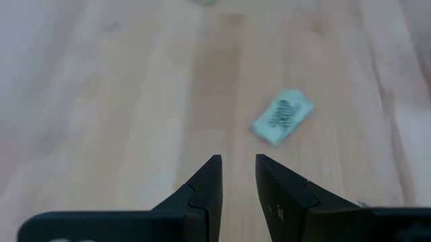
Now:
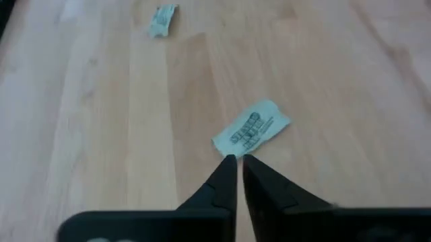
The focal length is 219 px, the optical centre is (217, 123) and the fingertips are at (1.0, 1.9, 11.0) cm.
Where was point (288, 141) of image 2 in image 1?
[312, 125]
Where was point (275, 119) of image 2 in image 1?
[302, 105]
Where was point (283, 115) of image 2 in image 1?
[308, 102]
